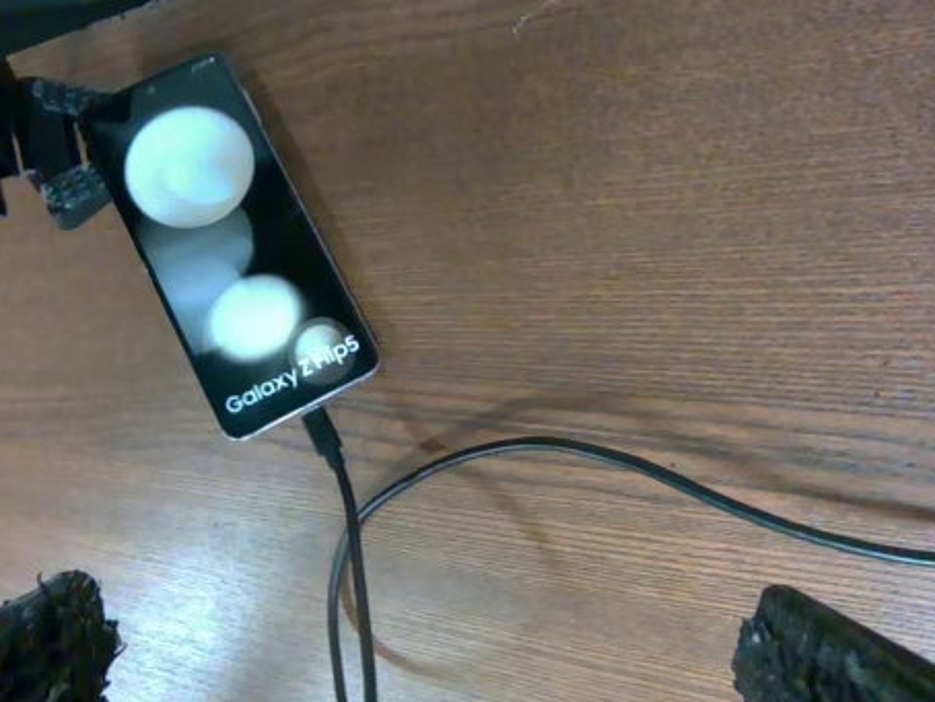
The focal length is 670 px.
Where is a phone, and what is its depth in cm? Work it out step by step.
Location: (266, 320)
Edges: (149, 79), (309, 408)
Apparent span = sqrt((309 - 149)**2 + (408 - 79)**2) = 366 px
Real span ~ 16.2 cm
Depth = focal length * real span / apparent span = 670 * 16.2 / 366 = 29.7 cm
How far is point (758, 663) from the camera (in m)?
0.093
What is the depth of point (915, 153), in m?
0.190
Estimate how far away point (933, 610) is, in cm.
19.9
